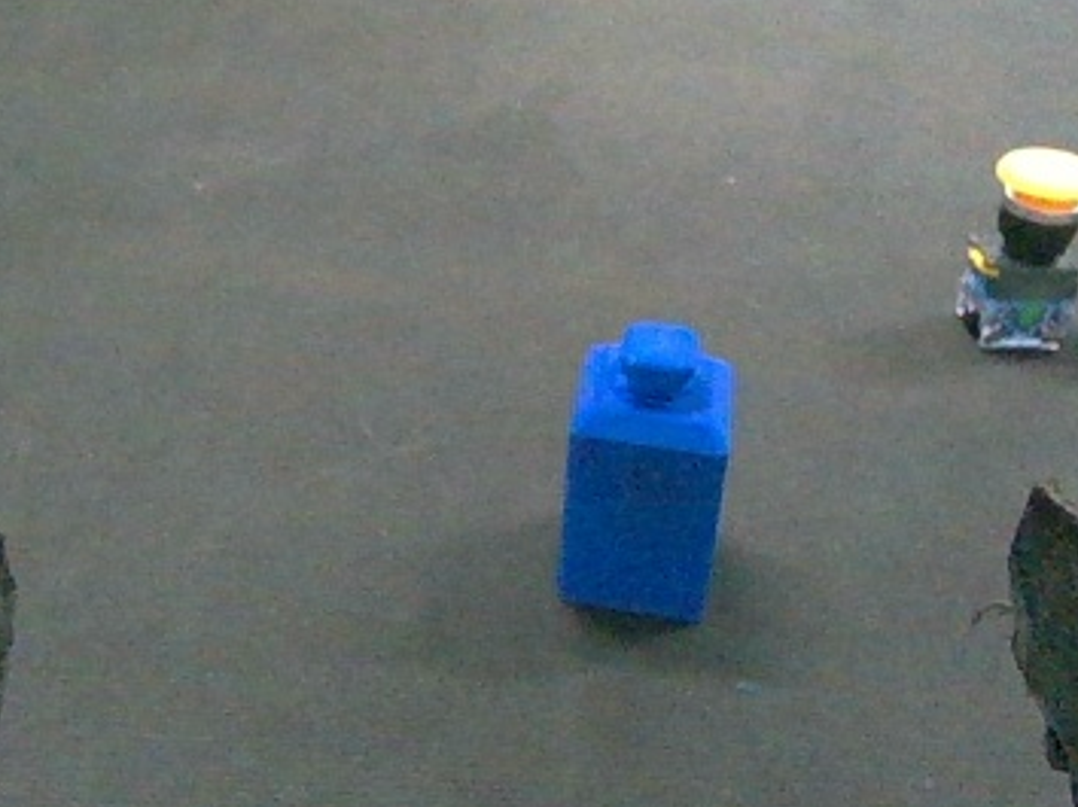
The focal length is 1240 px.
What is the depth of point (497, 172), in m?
0.671
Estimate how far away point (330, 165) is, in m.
0.682
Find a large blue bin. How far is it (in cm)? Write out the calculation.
Pixel: (653, 403)
Edges: (569, 457), (723, 478)
Apparent span = √((723 - 569)² + (478 - 457)²) = 155 px
True span ≈ 4.4 cm
Depth = focal length × true span / apparent span = 1240 × 4.4 / 155 = 35.2 cm
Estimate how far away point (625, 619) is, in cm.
38.8
